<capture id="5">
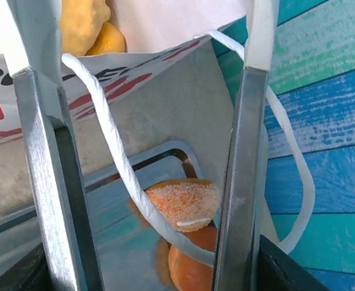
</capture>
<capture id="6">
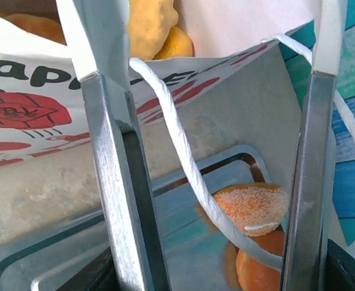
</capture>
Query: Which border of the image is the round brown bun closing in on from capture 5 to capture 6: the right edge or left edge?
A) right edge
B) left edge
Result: A
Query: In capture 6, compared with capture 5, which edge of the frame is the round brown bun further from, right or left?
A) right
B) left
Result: B
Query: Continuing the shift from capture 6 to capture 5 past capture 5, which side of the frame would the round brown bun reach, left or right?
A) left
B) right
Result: A
